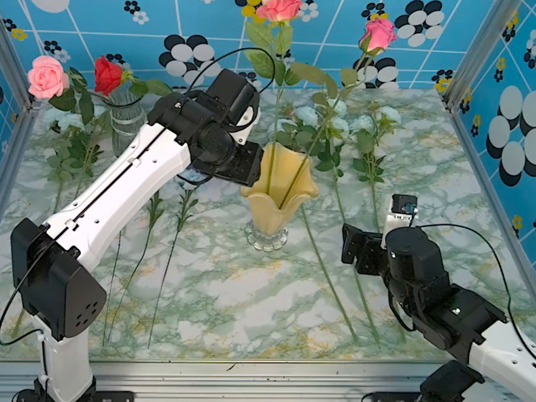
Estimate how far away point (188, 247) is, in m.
0.955
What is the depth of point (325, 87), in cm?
77.7
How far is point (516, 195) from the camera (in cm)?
102.5
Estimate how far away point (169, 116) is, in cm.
55.4
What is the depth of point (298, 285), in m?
0.902
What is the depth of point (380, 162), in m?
1.074
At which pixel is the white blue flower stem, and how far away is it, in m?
(304, 211), 1.001 m
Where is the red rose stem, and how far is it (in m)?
(110, 77), 0.852 m
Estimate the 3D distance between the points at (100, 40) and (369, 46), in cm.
68.2
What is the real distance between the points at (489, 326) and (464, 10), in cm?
77.0
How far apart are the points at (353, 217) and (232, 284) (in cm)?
31.2
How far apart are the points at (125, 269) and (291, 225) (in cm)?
36.7
